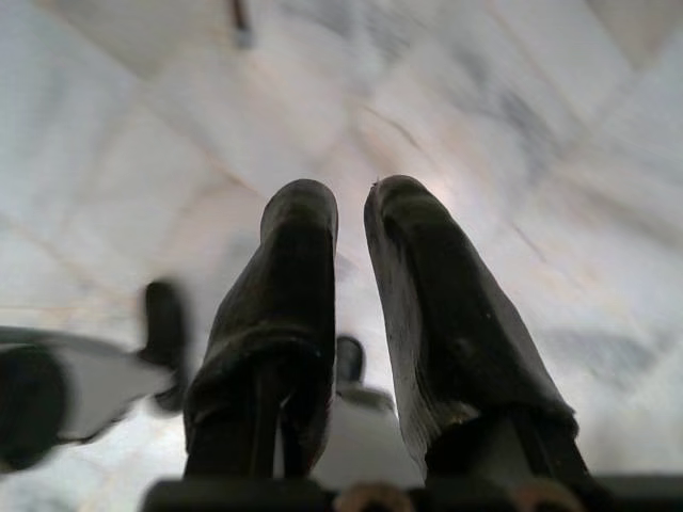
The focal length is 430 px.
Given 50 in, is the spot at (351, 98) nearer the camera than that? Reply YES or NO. YES
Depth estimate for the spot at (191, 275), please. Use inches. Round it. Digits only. 25
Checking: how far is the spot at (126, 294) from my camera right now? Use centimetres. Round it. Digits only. 62
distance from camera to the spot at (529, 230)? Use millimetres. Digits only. 644
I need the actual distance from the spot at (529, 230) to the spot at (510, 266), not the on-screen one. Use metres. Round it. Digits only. 0.06
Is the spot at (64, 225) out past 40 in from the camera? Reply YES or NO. NO
